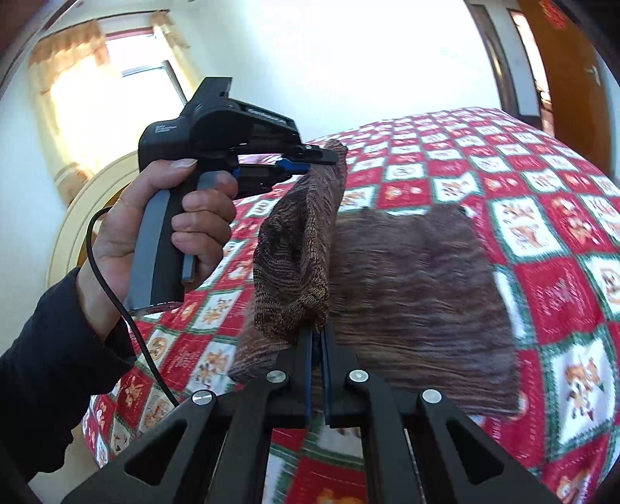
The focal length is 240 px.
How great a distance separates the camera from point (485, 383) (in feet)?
0.387

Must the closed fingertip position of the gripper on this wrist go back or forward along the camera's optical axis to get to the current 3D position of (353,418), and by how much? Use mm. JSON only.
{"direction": "back", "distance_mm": 60}

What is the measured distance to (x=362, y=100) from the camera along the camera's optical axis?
1.557 meters

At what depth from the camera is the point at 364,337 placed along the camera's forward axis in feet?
0.626

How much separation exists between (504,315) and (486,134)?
61.4 cm

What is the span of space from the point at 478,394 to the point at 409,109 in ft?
6.634

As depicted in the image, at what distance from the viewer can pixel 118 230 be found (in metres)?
0.144

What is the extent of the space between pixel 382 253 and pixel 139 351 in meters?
0.431

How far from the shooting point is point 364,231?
30.8 cm

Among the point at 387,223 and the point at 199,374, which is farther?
the point at 387,223

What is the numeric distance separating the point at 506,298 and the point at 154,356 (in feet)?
1.557

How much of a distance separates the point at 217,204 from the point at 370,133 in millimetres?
945

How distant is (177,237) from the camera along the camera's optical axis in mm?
155

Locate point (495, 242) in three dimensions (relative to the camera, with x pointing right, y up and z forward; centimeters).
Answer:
(21.3, 2.8, 21.5)

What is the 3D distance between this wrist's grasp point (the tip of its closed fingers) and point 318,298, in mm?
19

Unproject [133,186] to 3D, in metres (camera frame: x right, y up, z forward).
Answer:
(-0.149, 0.067, 0.148)

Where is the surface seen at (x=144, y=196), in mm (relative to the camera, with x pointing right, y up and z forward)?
(-137, 57, 152)

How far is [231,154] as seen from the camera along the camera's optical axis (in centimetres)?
18.8

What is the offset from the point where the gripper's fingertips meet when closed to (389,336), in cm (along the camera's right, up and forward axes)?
(6.3, -2.1, 5.5)

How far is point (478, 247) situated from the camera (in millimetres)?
210

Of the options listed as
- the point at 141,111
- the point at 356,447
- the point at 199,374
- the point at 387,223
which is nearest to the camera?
the point at 356,447

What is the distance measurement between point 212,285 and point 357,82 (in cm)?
189.0

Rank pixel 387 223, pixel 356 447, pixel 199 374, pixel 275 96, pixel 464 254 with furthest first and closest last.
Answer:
pixel 275 96
pixel 387 223
pixel 199 374
pixel 464 254
pixel 356 447

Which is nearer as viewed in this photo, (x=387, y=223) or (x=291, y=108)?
(x=387, y=223)

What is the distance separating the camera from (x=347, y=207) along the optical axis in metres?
0.412

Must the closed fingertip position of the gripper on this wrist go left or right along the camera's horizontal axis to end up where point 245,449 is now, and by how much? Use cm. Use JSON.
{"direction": "left", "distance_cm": 1.9}
